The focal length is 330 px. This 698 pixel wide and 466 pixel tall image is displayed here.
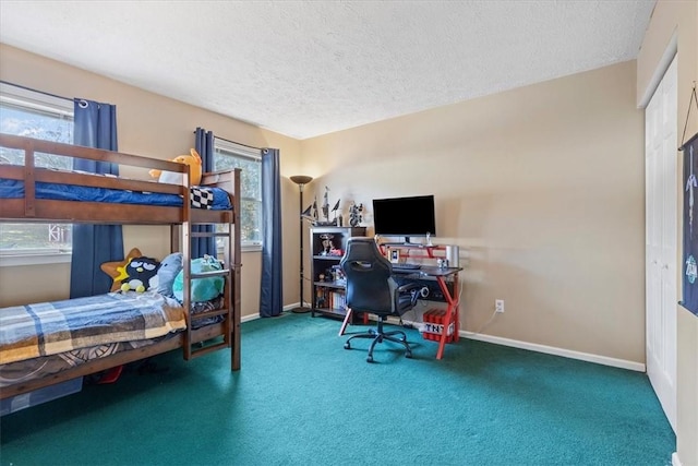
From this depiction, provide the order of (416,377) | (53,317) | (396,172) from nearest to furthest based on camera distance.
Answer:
(53,317) → (416,377) → (396,172)

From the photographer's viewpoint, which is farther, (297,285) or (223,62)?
(297,285)

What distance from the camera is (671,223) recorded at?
1916 mm

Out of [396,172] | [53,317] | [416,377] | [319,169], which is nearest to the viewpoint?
[53,317]

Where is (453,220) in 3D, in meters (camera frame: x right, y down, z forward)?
(1.10, -0.13, 3.51)

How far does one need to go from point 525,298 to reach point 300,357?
2.13 m

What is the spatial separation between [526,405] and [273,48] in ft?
9.77

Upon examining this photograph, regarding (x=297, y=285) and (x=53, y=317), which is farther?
(x=297, y=285)

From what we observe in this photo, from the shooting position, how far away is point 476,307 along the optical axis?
3.36 m

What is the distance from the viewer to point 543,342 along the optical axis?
2998mm

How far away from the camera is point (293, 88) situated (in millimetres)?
3121

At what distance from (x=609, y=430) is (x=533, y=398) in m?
0.41

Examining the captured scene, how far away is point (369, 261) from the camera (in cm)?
281

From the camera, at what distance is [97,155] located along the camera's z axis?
1.96 metres

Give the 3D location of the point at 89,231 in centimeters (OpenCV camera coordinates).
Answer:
(-210, -1, 268)

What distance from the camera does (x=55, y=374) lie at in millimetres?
1774

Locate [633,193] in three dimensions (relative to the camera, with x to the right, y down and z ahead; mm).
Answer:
(2234, -309, 2604)

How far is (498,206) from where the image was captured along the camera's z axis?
322cm

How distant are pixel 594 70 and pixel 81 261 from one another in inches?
176

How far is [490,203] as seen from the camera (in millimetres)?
3275

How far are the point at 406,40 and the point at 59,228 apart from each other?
305 centimetres

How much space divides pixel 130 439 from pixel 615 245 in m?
3.58

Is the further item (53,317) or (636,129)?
(636,129)
